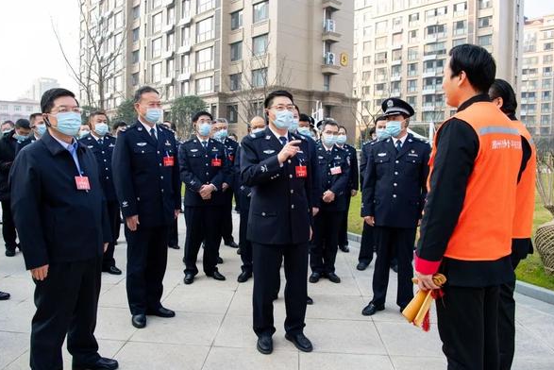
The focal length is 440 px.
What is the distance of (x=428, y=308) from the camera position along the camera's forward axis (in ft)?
7.92

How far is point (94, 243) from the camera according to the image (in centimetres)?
301

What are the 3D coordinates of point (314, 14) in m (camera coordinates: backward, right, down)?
(-31.98, 2.75, -12.39)

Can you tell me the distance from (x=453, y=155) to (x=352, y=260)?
16.4ft

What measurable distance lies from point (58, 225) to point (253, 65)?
29.7 metres

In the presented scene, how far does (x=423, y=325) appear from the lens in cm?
257

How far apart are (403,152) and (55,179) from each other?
3.27m

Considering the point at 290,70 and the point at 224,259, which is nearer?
the point at 224,259

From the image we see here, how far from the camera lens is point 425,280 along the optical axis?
7.53 feet

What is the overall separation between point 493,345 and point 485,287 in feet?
1.10

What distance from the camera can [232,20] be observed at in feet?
110

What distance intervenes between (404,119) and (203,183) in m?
2.74

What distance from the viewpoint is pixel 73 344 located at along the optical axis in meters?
3.16

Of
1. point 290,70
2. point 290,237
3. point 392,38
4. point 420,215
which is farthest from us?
point 392,38

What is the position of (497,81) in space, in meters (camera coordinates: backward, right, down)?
(-3.09, 1.55, -0.73)

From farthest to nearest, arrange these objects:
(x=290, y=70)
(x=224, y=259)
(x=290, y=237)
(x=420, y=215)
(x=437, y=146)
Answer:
1. (x=290, y=70)
2. (x=224, y=259)
3. (x=420, y=215)
4. (x=290, y=237)
5. (x=437, y=146)

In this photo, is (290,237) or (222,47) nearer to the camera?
(290,237)

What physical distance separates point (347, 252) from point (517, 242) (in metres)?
4.64

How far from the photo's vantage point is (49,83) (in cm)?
5664

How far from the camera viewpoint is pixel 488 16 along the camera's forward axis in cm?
4915

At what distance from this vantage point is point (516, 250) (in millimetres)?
2938

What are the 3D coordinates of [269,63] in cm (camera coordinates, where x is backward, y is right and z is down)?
(-3025, -52, -834)
